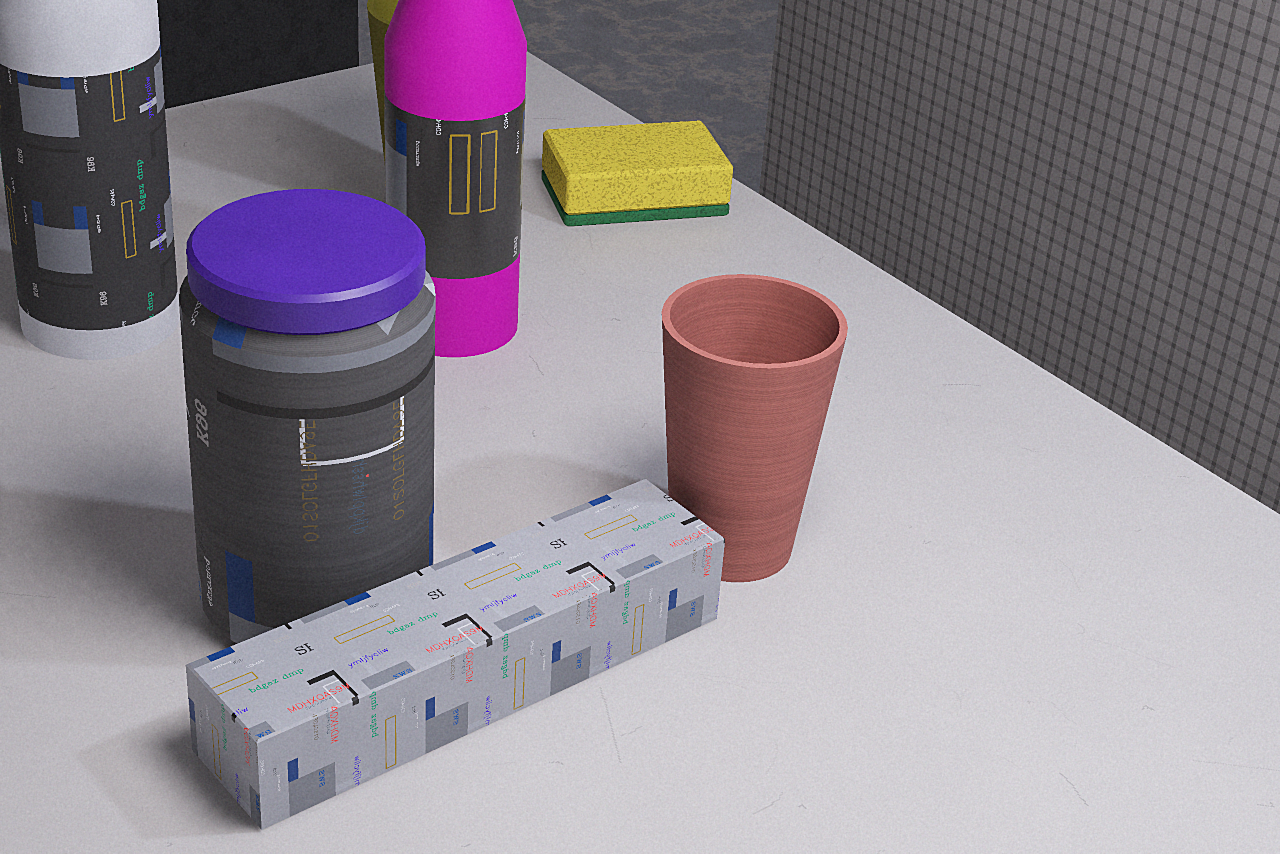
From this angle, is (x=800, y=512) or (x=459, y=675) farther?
(x=800, y=512)

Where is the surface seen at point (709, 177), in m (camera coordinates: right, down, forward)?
(0.035, -0.126, 1.029)

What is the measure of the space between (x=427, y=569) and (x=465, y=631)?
37 millimetres

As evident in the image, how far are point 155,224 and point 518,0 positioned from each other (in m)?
2.483

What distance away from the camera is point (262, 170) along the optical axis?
1.056 metres

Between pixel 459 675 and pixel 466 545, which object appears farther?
pixel 466 545

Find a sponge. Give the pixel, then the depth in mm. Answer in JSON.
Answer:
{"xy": [635, 173], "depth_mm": 1018}

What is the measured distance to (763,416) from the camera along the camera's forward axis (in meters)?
0.736

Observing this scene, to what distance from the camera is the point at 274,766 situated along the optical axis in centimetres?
64.9

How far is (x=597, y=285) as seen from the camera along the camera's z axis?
38.43 inches

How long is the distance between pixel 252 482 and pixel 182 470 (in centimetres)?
15.2

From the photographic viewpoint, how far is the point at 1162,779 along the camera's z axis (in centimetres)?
70.7

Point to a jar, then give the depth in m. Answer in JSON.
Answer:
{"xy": [307, 403], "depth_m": 0.665}

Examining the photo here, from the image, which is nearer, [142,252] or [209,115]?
[142,252]

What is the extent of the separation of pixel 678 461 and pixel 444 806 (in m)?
0.165

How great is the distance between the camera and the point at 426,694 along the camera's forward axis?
2.230ft

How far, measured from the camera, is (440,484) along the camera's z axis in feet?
2.721

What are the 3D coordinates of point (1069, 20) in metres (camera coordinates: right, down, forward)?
(0.246, -0.233, 1.171)

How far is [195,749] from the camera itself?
686mm
